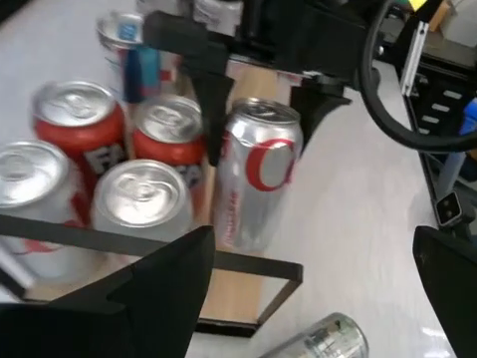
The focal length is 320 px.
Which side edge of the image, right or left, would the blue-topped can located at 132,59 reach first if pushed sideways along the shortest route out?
Left

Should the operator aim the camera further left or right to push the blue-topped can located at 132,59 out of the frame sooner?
Right

